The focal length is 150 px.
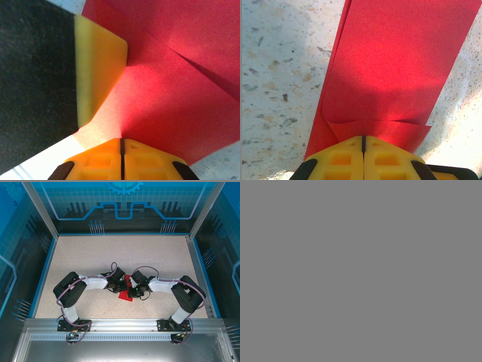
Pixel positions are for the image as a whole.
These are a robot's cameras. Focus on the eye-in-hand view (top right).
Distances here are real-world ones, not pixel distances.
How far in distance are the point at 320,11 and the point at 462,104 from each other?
0.16m

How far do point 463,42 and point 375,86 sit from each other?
0.09 metres

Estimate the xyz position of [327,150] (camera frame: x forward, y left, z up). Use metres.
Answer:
(0.071, 0.017, -0.030)

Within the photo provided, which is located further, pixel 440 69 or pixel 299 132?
pixel 440 69

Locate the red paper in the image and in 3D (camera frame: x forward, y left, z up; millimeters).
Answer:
(392, 67), at (88, -18, 13)

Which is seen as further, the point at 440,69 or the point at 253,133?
the point at 440,69

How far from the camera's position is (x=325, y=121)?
7.6 centimetres

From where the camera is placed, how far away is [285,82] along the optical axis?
6.0 centimetres

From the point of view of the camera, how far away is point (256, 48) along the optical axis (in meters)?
0.05

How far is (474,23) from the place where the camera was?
0.387 feet

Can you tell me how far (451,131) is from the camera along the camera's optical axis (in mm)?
161

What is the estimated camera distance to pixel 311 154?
0.08 metres

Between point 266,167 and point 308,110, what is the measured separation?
33 mm

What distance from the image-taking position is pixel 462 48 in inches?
4.73

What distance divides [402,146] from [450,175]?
1.42 inches

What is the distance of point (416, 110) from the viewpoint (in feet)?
0.37

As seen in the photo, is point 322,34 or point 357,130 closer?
point 322,34

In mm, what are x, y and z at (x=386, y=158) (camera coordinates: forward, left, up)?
(71, -12, -33)
